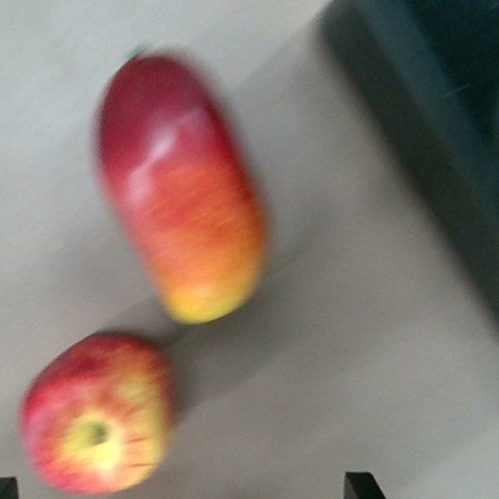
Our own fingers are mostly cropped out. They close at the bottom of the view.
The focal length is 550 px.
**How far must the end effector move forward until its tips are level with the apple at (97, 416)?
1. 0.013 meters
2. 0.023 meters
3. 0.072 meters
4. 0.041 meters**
3

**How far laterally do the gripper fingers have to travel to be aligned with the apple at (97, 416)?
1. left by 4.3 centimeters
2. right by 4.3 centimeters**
1

